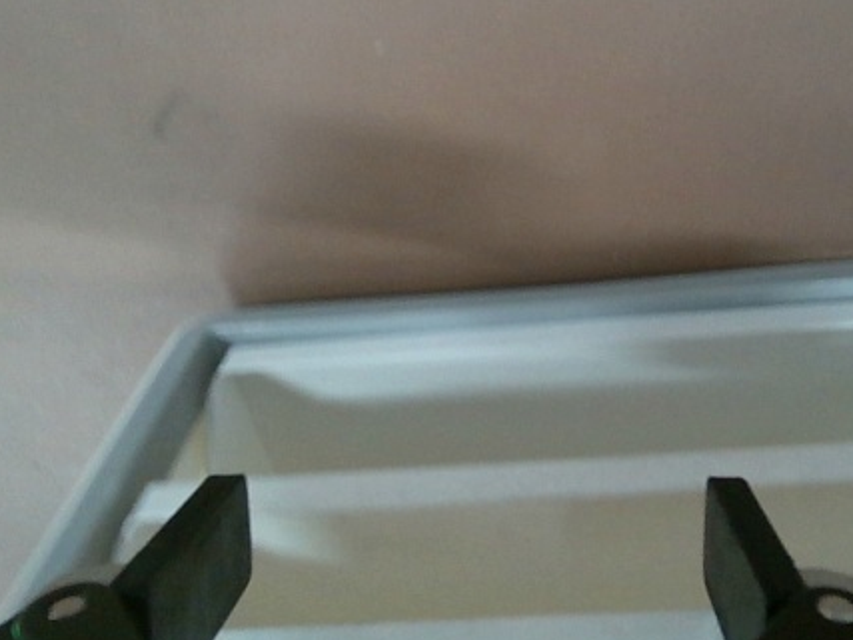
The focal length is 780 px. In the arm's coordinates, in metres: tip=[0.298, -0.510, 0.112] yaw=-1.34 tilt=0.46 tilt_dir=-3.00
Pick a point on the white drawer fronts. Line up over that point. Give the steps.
White drawer fronts: pixel (600, 491)
Spot straight below the gripper: (509, 224)
Offset right in the image ~ 0.028 m
Offset up in the image ~ -0.025 m
Image right, in the arm's axes = (cos(yaw), sin(yaw)) = (cos(-1.34), sin(-1.34)) = (0.229, -0.973)
Image up, in the arm's axes = (-sin(yaw), cos(yaw)) = (0.973, 0.229)
Move = offset right * image right + offset up * image up = 0.028 * (0.229, -0.973) + (-0.025) * (0.973, 0.229) = (-0.018, -0.033) m
Target = tip + move = (0.298, -0.510) + (-0.018, -0.033) = (0.280, -0.543) m
Length of the move = sqrt((-0.018)**2 + (-0.033)**2) = 0.038 m
Lined up to begin with (within 0.02 m)? 0.038 >= 0.02, so no
